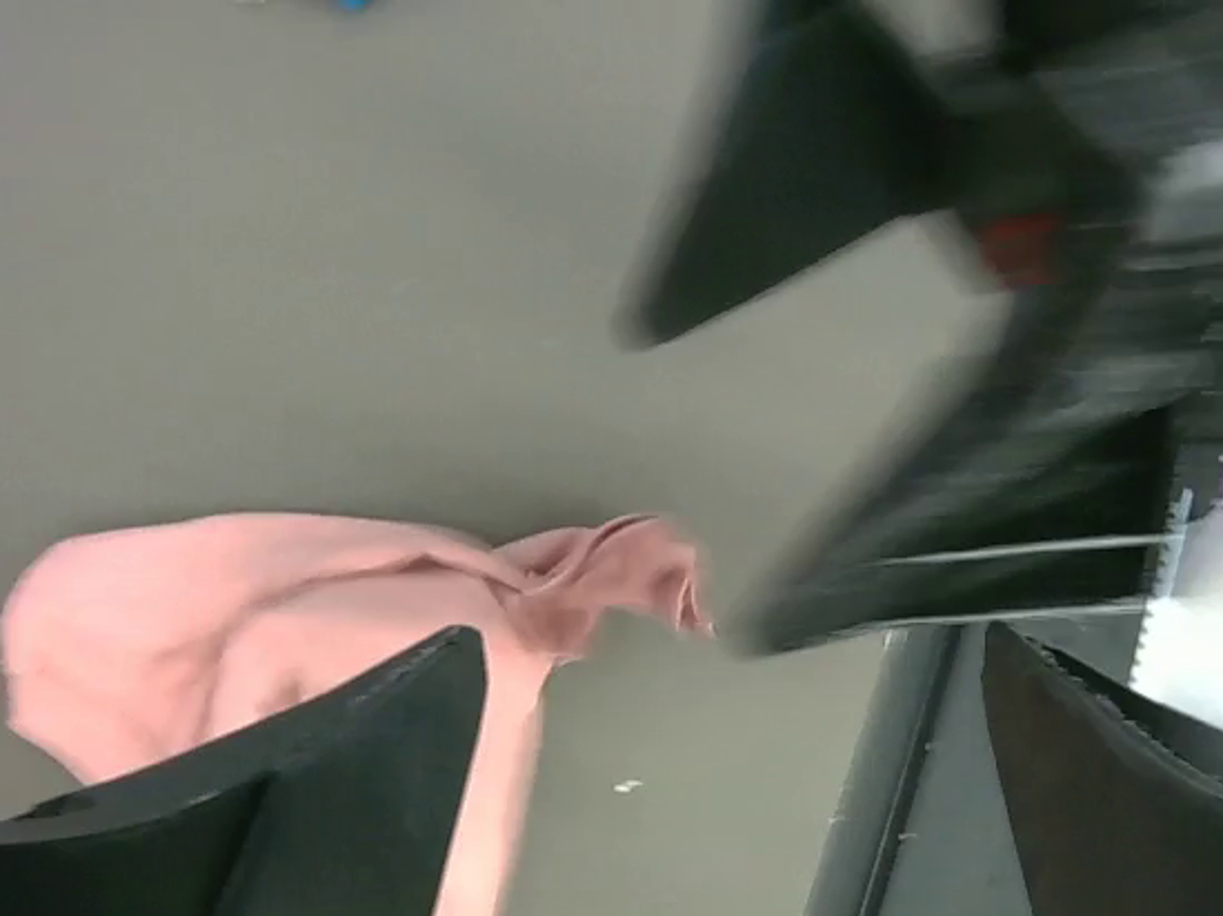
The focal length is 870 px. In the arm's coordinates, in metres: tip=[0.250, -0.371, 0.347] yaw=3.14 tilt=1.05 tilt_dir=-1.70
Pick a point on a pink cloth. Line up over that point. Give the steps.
Pink cloth: pixel (156, 639)
Spot straight below the gripper: (613, 668)
Error right in the picture ≈ -0.213 m
Error up in the picture ≈ 0.013 m
Picture right, in the arm's axes = (cos(yaw), sin(yaw)) = (cos(3.14), sin(3.14)) = (-1.000, 0.002)
Picture up, in the arm's axes = (-sin(yaw), cos(yaw)) = (-0.002, -1.000)
Move = error right × picture right + error up × picture up = -0.213 × (-1.000, 0.002) + 0.013 × (-0.002, -1.000) = (0.213, -0.013) m
New position = tip + move = (0.250, -0.371) + (0.213, -0.013) = (0.463, -0.384) m
Distance to move = √(0.213² + (-0.013)²) = 0.213 m
Lined up before the move (within 0.02 m)? 0.213 ≥ 0.02, so no
